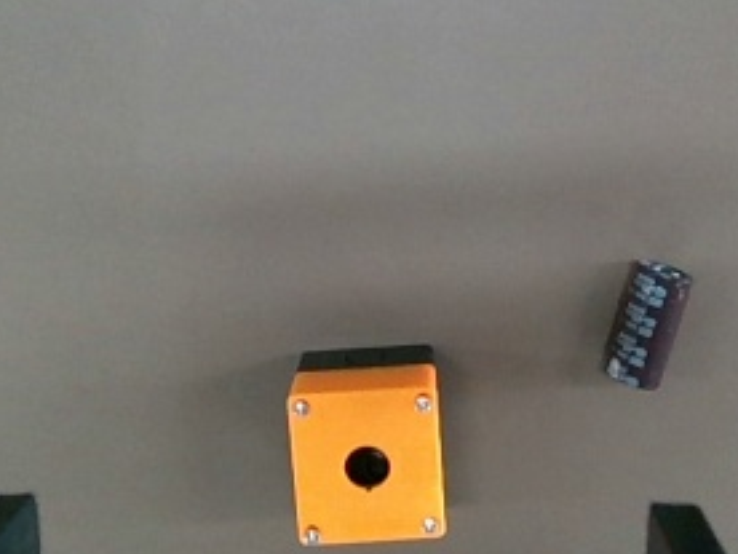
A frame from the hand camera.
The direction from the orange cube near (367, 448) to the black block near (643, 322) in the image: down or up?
up

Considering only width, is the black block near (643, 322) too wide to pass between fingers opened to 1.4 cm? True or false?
true

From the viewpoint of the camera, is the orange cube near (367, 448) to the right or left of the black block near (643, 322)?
left

